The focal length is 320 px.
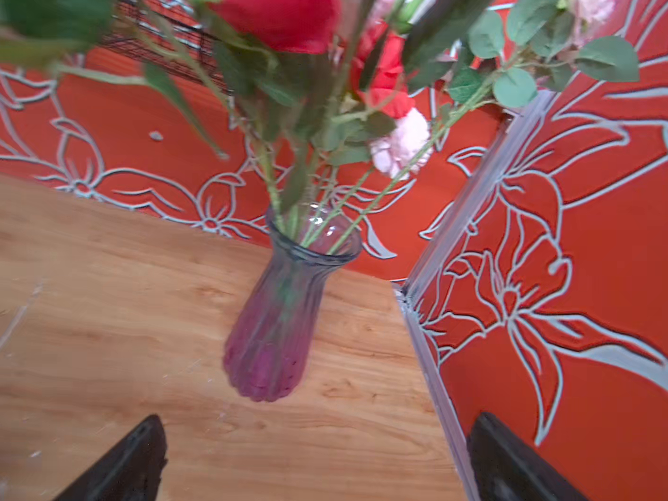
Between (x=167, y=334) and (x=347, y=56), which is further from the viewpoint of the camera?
(x=167, y=334)

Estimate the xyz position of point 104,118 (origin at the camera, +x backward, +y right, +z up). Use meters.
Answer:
(-0.508, -0.382, 0.206)

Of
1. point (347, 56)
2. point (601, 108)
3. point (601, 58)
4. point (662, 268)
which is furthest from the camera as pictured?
point (601, 108)

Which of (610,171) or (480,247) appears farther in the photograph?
(480,247)

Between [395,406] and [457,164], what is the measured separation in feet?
1.37

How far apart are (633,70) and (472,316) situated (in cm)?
38.9

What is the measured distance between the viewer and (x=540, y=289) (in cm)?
47.0

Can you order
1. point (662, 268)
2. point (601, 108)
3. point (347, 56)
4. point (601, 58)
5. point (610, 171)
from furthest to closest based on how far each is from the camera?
point (601, 108)
point (610, 171)
point (662, 268)
point (601, 58)
point (347, 56)

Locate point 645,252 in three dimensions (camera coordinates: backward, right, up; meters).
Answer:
(-0.365, 0.339, -0.002)

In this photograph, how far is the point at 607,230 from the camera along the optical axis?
1.330ft

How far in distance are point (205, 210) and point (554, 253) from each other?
585 mm

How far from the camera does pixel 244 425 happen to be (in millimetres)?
360

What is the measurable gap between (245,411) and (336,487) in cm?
12.7

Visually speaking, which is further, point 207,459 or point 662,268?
point 662,268

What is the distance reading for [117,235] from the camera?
0.51 m

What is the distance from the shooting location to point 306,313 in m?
0.35

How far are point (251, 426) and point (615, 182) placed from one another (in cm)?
51.8

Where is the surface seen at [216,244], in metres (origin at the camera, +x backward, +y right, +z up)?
(-0.583, -0.221, 0.010)

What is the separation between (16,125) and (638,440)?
92.2 cm

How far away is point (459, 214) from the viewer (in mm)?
647

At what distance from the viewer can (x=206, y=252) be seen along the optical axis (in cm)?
55.7

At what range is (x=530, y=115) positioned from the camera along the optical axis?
0.55 meters

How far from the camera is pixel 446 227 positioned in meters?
0.67
